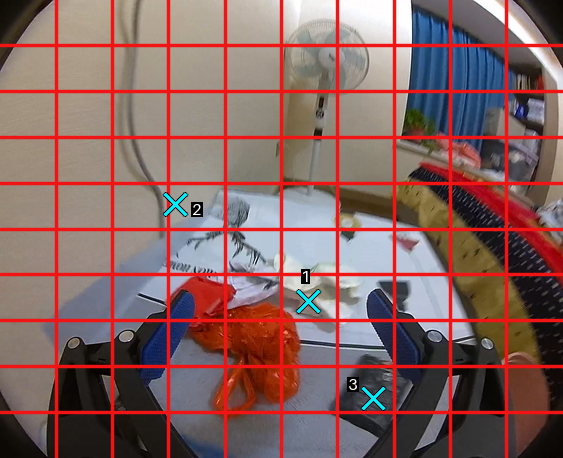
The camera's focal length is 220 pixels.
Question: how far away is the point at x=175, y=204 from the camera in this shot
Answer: That's 31.5 centimetres.

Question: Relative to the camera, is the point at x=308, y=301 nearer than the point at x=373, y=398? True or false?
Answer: false

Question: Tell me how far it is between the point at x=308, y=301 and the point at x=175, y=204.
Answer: Around 24.7 centimetres, point to point.

